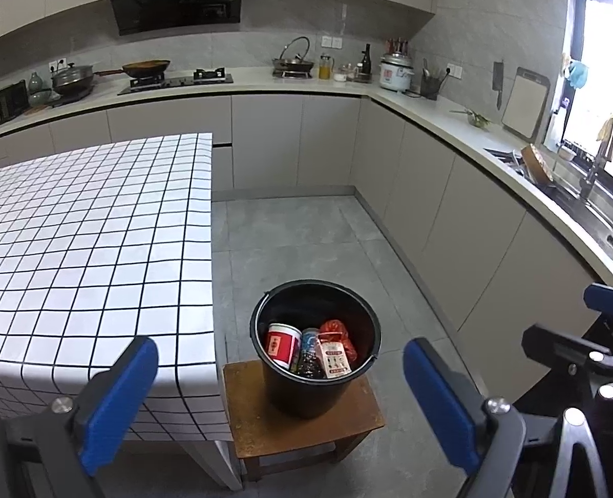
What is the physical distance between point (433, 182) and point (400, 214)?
0.355 meters

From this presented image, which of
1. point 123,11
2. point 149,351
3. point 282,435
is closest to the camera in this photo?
point 149,351

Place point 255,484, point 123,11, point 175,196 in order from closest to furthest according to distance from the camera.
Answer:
point 175,196, point 255,484, point 123,11

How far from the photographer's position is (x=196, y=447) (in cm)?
38.7

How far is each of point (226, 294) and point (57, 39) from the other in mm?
2277

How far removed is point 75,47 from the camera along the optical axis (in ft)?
4.803

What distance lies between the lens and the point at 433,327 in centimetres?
141.0

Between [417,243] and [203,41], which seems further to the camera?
[203,41]

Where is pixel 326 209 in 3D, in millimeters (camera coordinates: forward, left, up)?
(2118, -137, 267)

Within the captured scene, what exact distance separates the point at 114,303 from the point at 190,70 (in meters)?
2.190

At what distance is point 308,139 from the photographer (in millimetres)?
1936

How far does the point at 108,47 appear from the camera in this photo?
157.8 cm

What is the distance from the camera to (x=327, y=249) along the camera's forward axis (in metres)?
1.792

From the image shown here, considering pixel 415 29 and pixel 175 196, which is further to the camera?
pixel 415 29

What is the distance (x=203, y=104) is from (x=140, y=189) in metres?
1.367

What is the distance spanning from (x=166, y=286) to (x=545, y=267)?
1050mm

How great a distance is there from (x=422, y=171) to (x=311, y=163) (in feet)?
2.775

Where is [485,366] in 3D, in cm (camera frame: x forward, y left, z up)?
(109.1, -75.8, -48.0)

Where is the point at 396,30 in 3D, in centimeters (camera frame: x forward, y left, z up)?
(202.0, -77.7, 176.6)

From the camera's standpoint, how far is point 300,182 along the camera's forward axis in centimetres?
213.3

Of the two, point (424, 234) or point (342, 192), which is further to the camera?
point (342, 192)

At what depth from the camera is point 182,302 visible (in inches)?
12.49

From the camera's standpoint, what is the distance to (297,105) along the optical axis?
176.7cm
